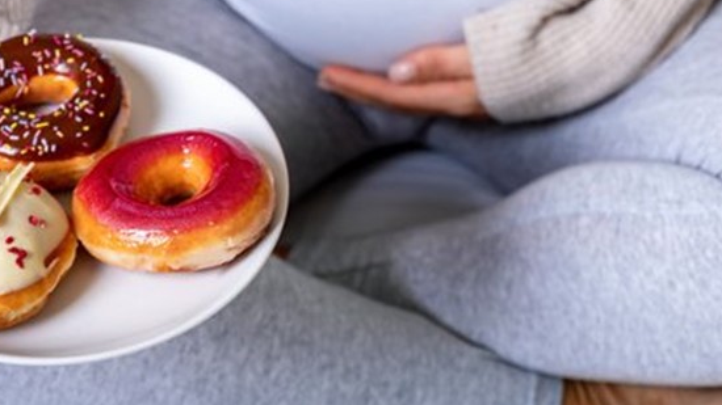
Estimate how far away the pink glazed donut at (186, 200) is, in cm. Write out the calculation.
Edges: (70, 200), (276, 200)
Actual span ≈ 9.5 cm
Apparent span = 276 − 70 = 206 px
Focal length ≈ 1500 px
Distance = focal length × actual span / apparent span = 1500 × 9.5 / 206 = 69.2 cm
